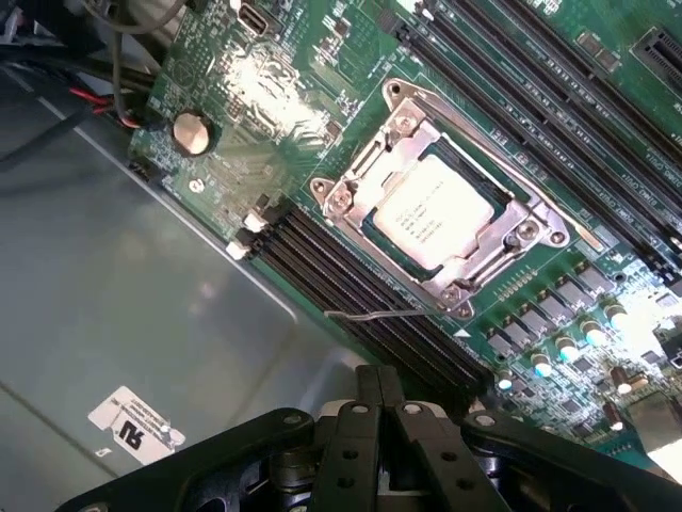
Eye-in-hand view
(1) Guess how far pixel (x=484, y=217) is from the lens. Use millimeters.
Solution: approximately 179 mm
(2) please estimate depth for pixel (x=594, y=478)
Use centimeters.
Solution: approximately 7.7 cm
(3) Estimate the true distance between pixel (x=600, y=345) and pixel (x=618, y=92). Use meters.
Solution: approximately 0.112 m
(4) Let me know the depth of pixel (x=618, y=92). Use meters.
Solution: approximately 0.149 m
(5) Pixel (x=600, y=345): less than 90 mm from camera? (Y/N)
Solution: N
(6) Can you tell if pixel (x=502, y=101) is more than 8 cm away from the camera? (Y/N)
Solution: Y
